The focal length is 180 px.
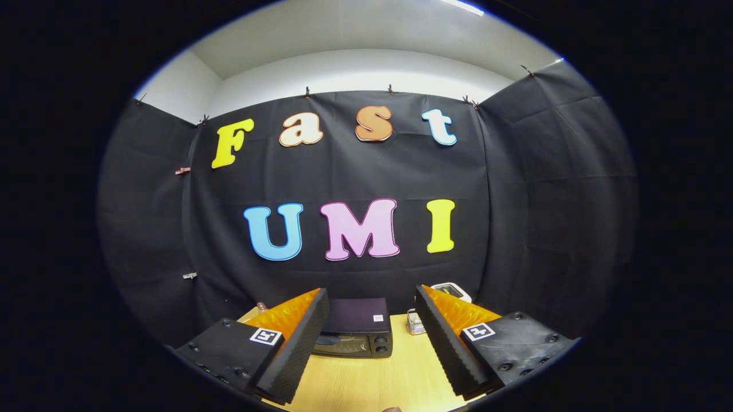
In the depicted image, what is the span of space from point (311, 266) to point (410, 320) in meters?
0.548

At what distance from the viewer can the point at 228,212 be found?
798 millimetres

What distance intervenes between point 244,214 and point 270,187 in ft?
0.729

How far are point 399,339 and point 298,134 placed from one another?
4.009 ft

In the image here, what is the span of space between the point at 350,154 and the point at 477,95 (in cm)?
121.6

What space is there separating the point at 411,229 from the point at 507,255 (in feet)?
2.057

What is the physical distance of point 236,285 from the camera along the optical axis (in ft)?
2.547

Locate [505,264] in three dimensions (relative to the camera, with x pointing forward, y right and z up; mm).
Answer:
(819, 781, -370)

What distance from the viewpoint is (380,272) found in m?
0.852

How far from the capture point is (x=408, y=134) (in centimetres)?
90.5

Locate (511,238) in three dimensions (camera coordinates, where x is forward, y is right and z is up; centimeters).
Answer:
(81.2, 79.1, -19.1)

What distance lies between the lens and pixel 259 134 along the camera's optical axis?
831 mm

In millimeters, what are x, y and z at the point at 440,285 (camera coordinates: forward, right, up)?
(782, 335, -430)

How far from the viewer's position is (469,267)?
0.896 m

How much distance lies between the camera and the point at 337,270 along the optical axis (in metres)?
0.836

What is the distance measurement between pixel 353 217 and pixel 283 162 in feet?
1.610

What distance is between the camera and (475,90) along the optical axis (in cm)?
101.2

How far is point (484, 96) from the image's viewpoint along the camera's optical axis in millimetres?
1011
